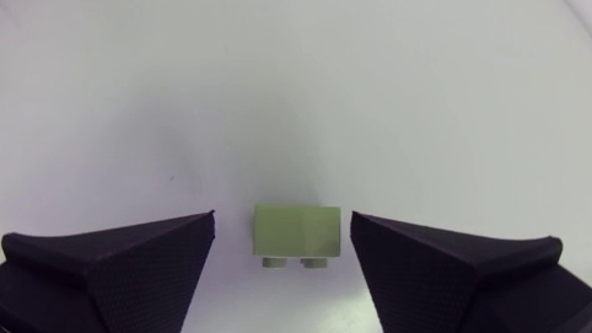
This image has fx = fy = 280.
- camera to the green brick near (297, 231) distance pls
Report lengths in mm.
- I'd say 99 mm.
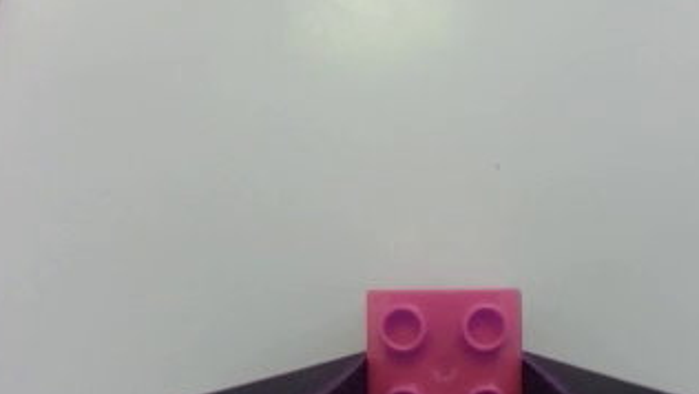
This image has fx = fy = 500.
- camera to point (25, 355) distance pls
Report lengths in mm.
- I'd say 133 mm.
